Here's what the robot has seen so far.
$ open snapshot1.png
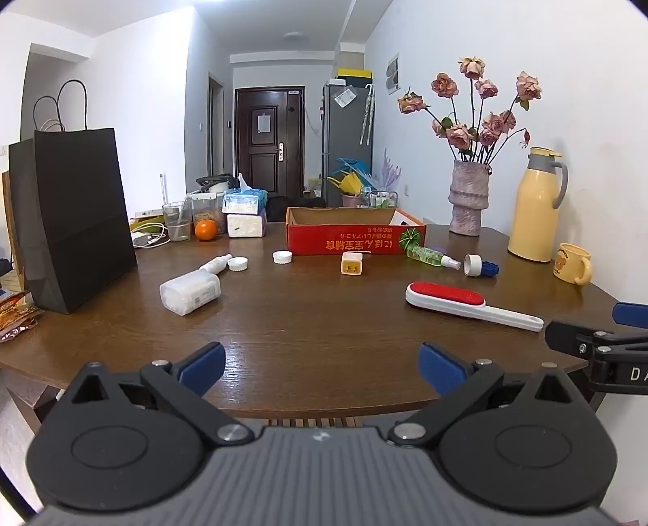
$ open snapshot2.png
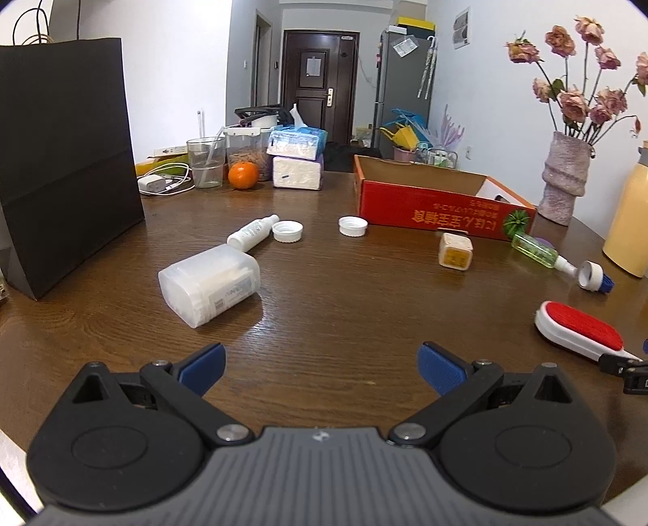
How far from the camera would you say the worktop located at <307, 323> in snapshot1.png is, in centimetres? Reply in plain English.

43 centimetres from the camera.

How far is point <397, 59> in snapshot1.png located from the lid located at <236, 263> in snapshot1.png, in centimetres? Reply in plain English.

Roughly 248 centimetres in a straight line.

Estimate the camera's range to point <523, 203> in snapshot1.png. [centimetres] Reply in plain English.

Roughly 69 centimetres.

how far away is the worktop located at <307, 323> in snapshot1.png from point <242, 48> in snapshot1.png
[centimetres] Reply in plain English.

Looks like 490 centimetres.

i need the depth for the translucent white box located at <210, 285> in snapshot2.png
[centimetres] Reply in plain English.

Maybe 25 centimetres.

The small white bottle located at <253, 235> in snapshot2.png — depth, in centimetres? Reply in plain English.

Maybe 37 centimetres.

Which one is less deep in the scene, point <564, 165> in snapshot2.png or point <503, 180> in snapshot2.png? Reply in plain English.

Point <564, 165> in snapshot2.png is in front.

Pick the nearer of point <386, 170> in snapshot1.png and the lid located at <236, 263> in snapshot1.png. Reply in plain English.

That would be the lid located at <236, 263> in snapshot1.png.

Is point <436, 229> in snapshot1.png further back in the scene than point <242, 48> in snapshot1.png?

no

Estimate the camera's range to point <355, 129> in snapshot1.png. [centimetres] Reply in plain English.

The depth is 317 centimetres.

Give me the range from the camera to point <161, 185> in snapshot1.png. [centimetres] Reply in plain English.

It's roughly 275 centimetres from the lens.

